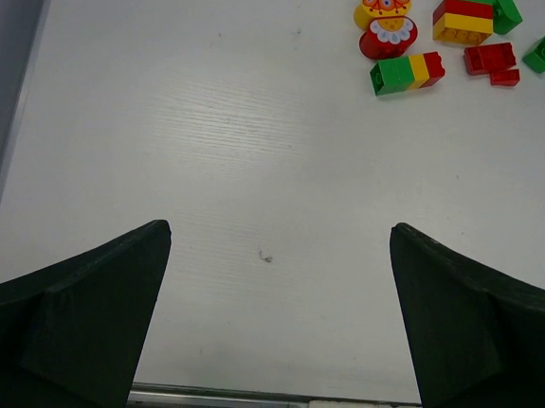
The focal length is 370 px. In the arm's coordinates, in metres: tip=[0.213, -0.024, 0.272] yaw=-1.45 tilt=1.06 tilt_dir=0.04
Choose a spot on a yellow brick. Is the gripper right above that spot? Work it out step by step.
Yellow brick: pixel (418, 62)
Going straight down, the gripper lands at: (252, 242)
Error right in the image ≈ 0.187 m
Error up in the image ≈ 0.208 m
Image right, in the arm's axes = (cos(yaw), sin(yaw)) = (cos(-1.45), sin(-1.45)) = (0.121, -0.993)
Image up, in the arm's axes = (-sin(yaw), cos(yaw)) = (0.993, 0.121)
Move = error right × image right + error up × image up = 0.187 × (0.121, -0.993) + 0.208 × (0.993, 0.121) = (0.229, -0.161) m
Goal = tip + move = (0.213, -0.024) + (0.229, -0.161) = (0.442, -0.185) m
Length of the move = √(0.229² + (-0.161)²) = 0.280 m
Lined up (within 0.02 m)? 0.280 ≥ 0.02, so no
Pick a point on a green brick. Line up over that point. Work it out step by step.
Green brick: pixel (392, 76)
Going straight down, the gripper lands at: (252, 242)
Error right in the image ≈ 0.156 m
Error up in the image ≈ 0.188 m
Image right, in the arm's axes = (cos(yaw), sin(yaw)) = (cos(-1.45), sin(-1.45)) = (0.121, -0.993)
Image up, in the arm's axes = (-sin(yaw), cos(yaw)) = (0.993, 0.121)
Move = error right × image right + error up × image up = 0.156 × (0.121, -0.993) + 0.188 × (0.993, 0.121) = (0.206, -0.132) m
Goal = tip + move = (0.213, -0.024) + (0.206, -0.132) = (0.419, -0.156) m
Length of the move = √(0.206² + (-0.132)²) = 0.245 m
Lined up before moving (within 0.02 m)? 0.245 ≥ 0.02, so no
